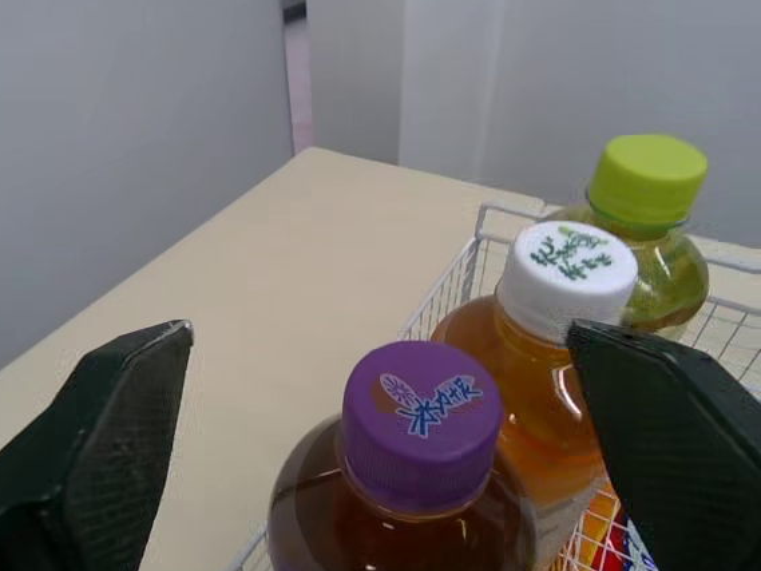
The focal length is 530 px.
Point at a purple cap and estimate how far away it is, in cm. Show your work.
Position in the image: (420, 407)
Edge pixels: (410, 515), (429, 341)
Apparent size = √((429 - 410)² + (515 - 341)²) = 175 px
Real size ≈ 3.2 cm
Distance = focal length × real size / apparent size = 530 × 3.2 / 175 = 9.7 cm
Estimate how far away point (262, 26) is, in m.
0.878
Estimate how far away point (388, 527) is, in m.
0.097
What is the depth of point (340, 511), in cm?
10.6
